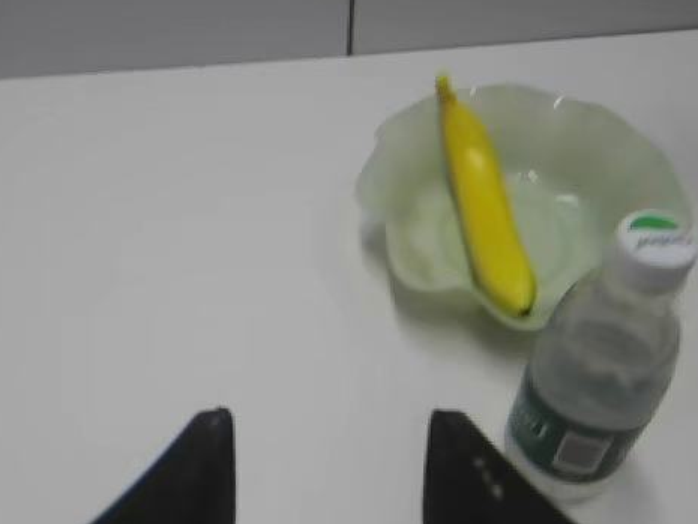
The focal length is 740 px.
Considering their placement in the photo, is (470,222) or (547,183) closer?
(470,222)

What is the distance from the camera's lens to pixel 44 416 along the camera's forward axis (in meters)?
0.426

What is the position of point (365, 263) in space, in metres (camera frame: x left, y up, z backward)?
(-0.011, -0.001, -0.510)

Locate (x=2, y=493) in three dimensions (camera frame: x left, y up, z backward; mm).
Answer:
(188, -126, -395)

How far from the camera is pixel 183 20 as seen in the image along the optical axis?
0.631 meters

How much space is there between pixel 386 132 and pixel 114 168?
0.709 ft

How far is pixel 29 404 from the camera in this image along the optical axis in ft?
1.413

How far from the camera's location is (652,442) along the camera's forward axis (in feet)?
1.394

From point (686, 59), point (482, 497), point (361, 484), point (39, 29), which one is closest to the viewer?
point (482, 497)

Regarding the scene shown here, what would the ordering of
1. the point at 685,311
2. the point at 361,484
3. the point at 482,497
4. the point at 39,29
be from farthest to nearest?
1. the point at 39,29
2. the point at 685,311
3. the point at 361,484
4. the point at 482,497

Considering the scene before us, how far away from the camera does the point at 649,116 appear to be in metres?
0.622

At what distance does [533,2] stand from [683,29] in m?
0.155

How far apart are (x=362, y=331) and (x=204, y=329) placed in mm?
101

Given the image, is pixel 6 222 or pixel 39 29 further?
pixel 39 29

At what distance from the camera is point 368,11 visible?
2.136ft

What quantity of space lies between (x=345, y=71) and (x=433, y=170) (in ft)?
0.546

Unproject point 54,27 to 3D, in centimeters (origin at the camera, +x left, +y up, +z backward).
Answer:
(24.9, 19.8, -61.9)

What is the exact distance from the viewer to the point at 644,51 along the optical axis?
26.98 inches

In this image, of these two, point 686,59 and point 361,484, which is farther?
point 686,59

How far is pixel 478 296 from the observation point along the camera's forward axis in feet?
1.410

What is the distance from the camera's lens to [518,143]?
558 mm

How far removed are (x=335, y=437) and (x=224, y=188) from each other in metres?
0.225

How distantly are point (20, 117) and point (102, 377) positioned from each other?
283 millimetres
